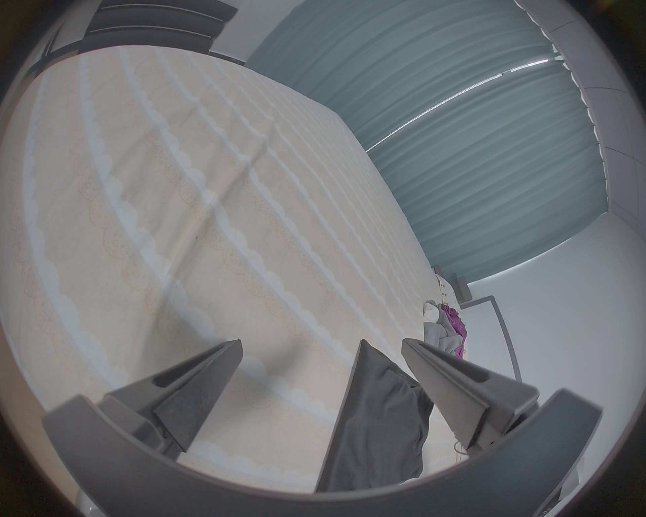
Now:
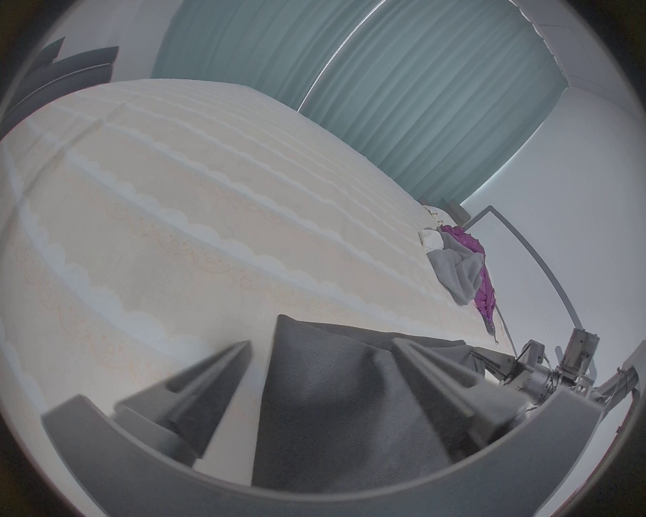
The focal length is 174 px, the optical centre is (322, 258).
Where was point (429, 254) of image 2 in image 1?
[425, 324]
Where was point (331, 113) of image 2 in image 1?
[393, 165]
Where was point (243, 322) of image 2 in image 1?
[352, 338]
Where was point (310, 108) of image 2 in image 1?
[378, 154]
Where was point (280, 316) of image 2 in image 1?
[362, 339]
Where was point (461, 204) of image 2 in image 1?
[469, 284]
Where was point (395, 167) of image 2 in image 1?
[426, 232]
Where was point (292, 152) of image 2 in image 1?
[370, 223]
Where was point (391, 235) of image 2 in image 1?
[407, 304]
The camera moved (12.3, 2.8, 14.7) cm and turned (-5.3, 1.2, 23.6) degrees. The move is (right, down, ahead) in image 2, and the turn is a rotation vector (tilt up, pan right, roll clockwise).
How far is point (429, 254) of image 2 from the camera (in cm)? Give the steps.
Same point in image 1: (425, 324)
Lens distortion: too large to triangulate
Depth ≈ 38.8 cm
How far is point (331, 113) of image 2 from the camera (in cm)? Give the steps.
Same point in image 1: (393, 165)
Lens distortion: too large to triangulate
Depth ≈ 107.8 cm
